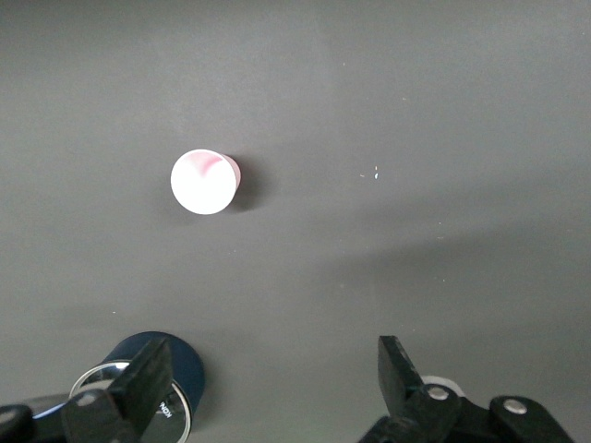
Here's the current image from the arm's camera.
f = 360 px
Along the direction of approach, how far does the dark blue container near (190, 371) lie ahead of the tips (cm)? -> I'd say 35.4 centimeters.
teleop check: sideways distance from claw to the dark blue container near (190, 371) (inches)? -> 6.0 inches to the left to line up with the dark blue container near (190, 371).
